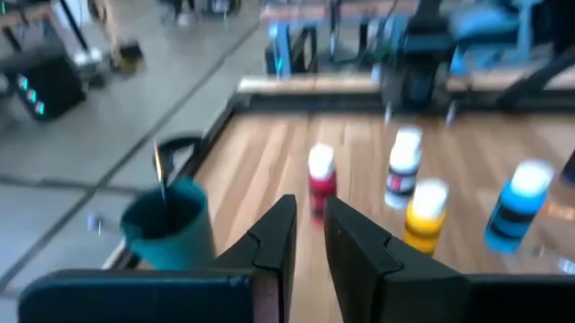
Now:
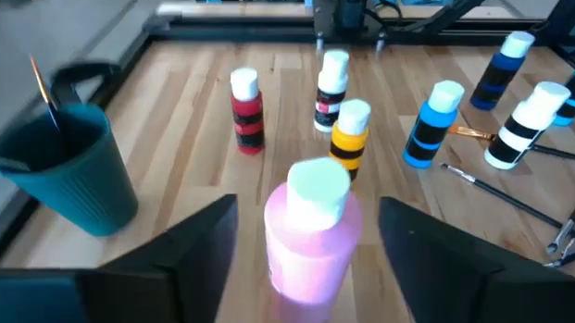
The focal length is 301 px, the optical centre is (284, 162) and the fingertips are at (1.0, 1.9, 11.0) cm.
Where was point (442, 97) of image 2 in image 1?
[526, 181]
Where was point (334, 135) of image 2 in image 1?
[409, 215]
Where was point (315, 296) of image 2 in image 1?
out of view
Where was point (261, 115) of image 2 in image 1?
[335, 190]
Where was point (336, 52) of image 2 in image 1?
[409, 131]
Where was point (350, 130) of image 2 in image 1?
[426, 213]
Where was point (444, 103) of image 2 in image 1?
[530, 188]
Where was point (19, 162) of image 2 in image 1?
[137, 230]
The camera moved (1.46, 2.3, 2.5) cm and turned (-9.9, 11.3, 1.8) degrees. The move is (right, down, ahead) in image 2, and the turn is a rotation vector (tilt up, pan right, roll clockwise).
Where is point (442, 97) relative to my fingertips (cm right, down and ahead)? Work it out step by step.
Same point in image 1: (526, 181)
Lens distortion: small
Without the rotation = (526, 181) rotated by (9.9, -11.3, -1.8) degrees = (441, 124)
Disparity in y = 124 − 97 = 27 px
Pixels from centre = 124 − 162 = -38 px
Depth = (focal length × move down − pixels from centre × move ahead) ÷ disparity = (301 × 2.3 − (-38) × 2.5) ÷ 27 = (692.3 − (-95)) ÷ 27 = 787.3 ÷ 27 = 29.2 cm
Right of the camera = (x − centre x) × depth ÷ focal length = (442 − 284) × 29.2 ÷ 301 = 15.3 cm
Down from the camera = (y − centre y) × depth ÷ focal length = (97 − 162) × 29.2 ÷ 301 = -6.3 cm
Offset = (right, down, depth) − fingertips = (15.3, -6.3, 29.2) − (1.0, 1.9, 11.0) = (14.3, -8.2, 18.2) cm
Is that point where the fingertips would close? no
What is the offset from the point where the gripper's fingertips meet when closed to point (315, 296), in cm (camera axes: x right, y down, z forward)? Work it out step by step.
Same point in image 1: out of view, so can't triangulate
Depth ≈ 15.1 cm
Right of the camera = (x − centre x) × depth ÷ focal length = (315 − 284) × 15.1 ÷ 301 = 1.6 cm
Down from the camera = (y − centre y) × depth ÷ focal length = (296 − 162) × 15.1 ÷ 301 = 6.7 cm
Offset = (right, down, depth) − fingertips = (1.6, 6.7, 15.1) − (1.0, 1.9, 11.0) = (0.6, 4.8, 4.1) cm
Is that point where the fingertips would close? no
